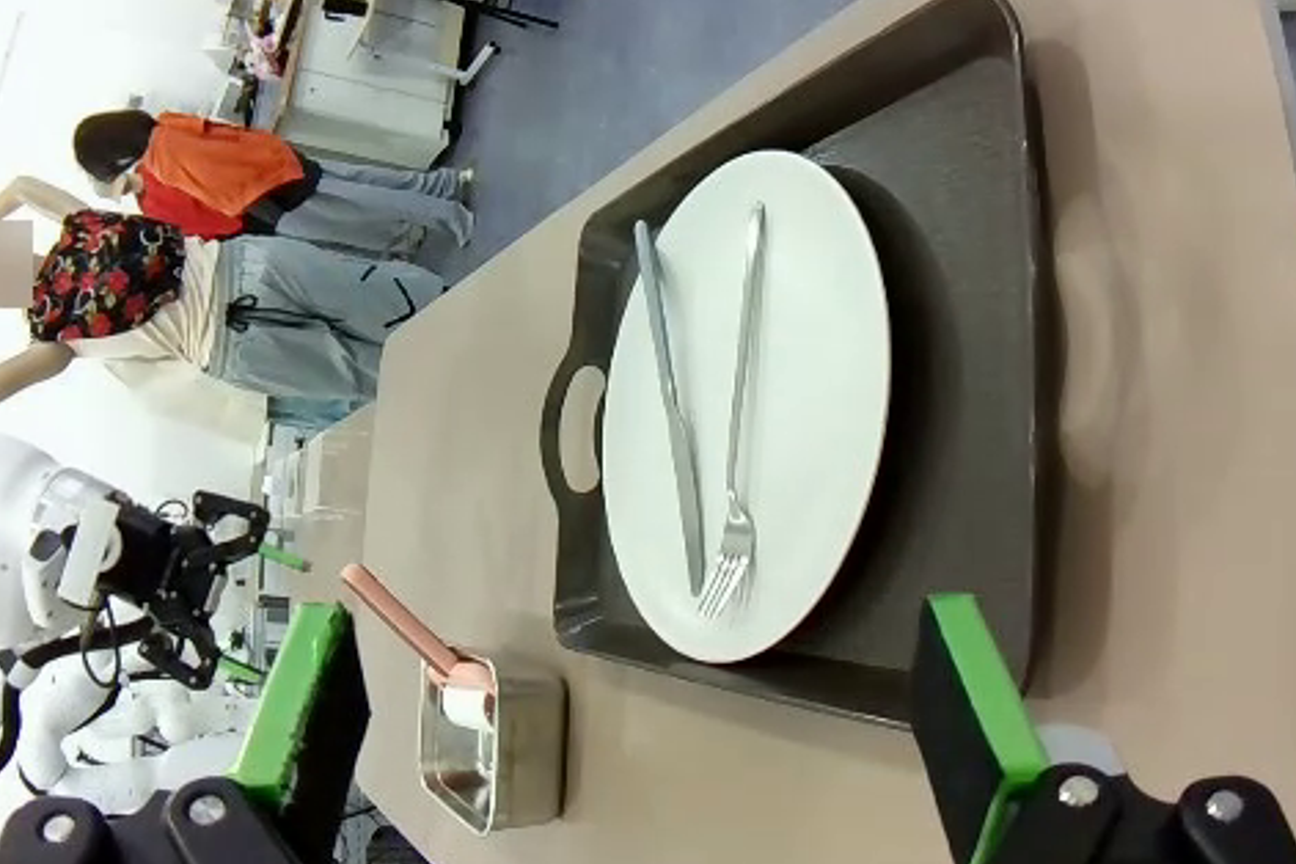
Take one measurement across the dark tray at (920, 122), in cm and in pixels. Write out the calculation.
True span ≈ 29.8 cm
Opposite edges: (792, 86), (792, 703)
Span in the image = 703 - 86 = 617 px
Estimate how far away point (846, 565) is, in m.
0.44
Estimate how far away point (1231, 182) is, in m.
0.29
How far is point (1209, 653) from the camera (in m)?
0.27
